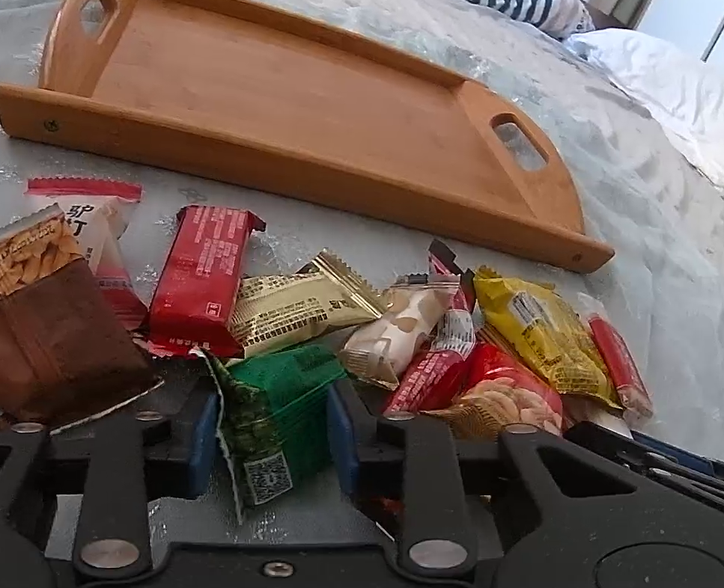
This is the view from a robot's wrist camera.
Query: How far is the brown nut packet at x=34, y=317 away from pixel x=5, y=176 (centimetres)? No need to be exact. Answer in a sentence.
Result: The distance separating the brown nut packet at x=34, y=317 and pixel x=5, y=176 is roughly 10cm.
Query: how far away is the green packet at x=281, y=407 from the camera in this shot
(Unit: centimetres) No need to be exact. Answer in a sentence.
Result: The green packet at x=281, y=407 has a depth from the camera of 15cm.
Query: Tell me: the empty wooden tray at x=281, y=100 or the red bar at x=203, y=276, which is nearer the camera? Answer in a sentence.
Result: Of the empty wooden tray at x=281, y=100 and the red bar at x=203, y=276, nearest the camera position is the red bar.
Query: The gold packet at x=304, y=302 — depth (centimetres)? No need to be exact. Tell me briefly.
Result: The gold packet at x=304, y=302 is at a depth of 21cm.
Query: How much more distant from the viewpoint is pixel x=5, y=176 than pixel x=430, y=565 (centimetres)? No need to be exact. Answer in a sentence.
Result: Seen from the camera, pixel x=5, y=176 lies further off than pixel x=430, y=565 by about 14cm.
